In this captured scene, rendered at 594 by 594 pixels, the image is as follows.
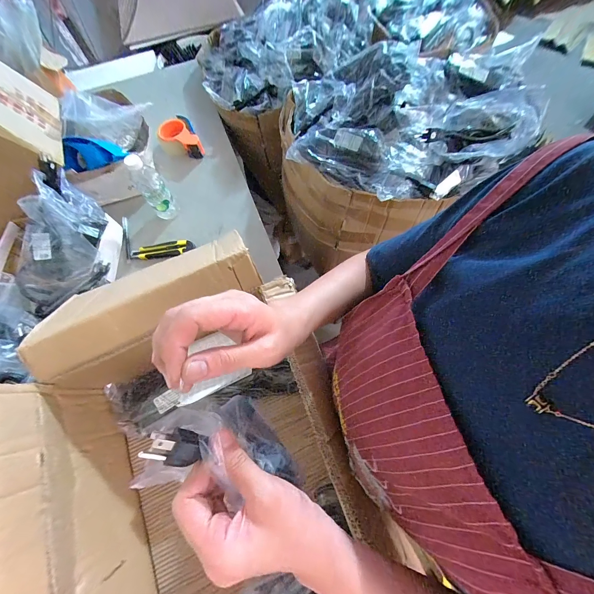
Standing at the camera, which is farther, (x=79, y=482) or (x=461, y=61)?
(x=461, y=61)

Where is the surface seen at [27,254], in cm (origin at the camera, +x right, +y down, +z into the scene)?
(-56.7, -8.9, 56.6)

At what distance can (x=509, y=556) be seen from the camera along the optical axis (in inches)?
6.68

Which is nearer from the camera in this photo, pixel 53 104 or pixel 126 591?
pixel 126 591

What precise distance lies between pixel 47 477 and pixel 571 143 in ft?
2.153

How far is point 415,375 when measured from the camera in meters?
0.231

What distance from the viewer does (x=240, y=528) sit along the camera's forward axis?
19.5cm

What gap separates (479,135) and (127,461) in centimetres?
91.4

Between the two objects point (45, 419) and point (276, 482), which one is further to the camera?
point (45, 419)

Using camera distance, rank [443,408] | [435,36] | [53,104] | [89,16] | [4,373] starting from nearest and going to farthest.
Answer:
[443,408], [4,373], [53,104], [435,36], [89,16]

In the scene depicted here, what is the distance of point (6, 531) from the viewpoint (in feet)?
0.970

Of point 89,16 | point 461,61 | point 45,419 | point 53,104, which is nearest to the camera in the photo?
point 45,419

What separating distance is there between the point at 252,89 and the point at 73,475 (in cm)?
97.8

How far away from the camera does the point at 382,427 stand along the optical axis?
0.827ft

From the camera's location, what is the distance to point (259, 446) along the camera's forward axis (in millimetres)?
490

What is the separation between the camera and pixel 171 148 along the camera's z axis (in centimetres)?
77.8

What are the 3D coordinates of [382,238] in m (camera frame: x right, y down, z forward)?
(0.207, -0.141, 0.651)

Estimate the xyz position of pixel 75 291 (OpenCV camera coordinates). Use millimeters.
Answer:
(-470, -12, 570)

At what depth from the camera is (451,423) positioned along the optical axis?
203mm

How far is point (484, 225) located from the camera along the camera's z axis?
8.74 inches

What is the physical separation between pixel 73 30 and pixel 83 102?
44.40 inches

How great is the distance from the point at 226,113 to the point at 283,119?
8.16 inches

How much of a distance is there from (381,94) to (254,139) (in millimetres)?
429
